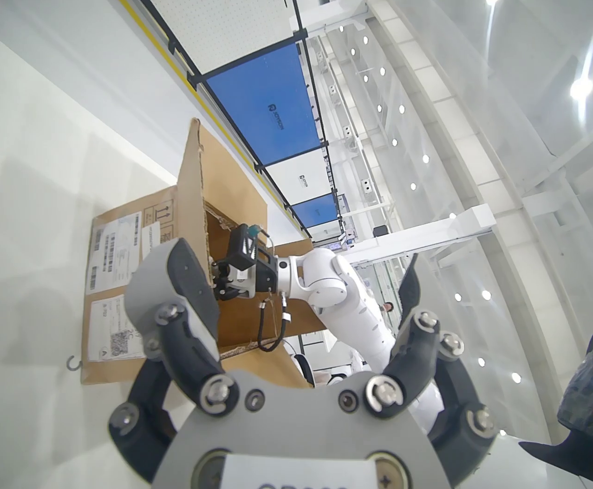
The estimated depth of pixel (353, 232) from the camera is 6.43 meters.
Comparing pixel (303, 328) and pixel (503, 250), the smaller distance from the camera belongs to pixel (303, 328).
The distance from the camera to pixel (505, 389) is 4.48 meters.
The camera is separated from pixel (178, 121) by 1.73 meters.
